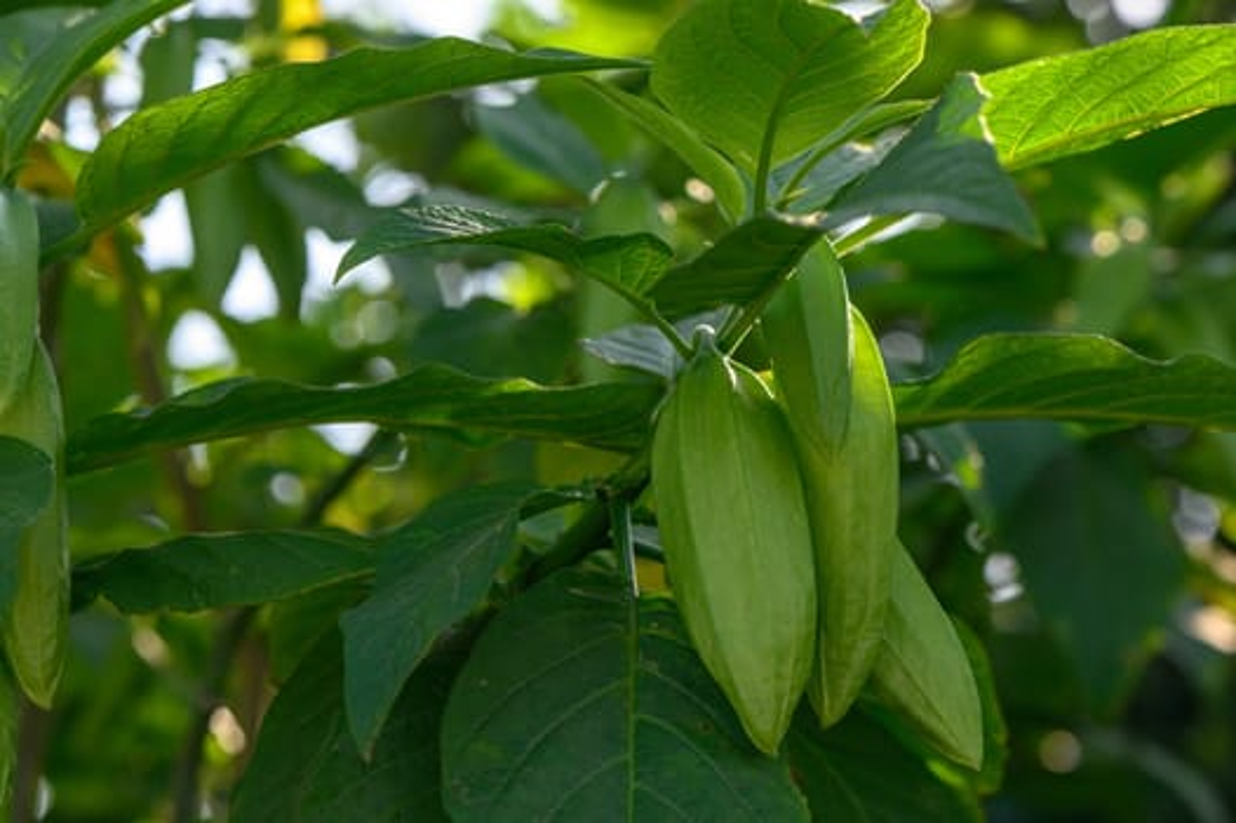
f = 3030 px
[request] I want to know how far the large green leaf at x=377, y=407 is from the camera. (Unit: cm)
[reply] That's 80.1 cm.
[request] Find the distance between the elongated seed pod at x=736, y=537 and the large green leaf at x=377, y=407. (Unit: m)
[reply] It comes to 0.121 m.
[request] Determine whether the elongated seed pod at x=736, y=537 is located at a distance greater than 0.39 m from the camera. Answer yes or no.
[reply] Yes
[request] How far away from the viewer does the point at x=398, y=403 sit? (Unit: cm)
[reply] Roughly 79.9 cm from the viewpoint.
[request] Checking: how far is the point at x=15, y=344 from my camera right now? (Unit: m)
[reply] 0.730 m, roughly.
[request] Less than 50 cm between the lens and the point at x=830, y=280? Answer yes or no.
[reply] No
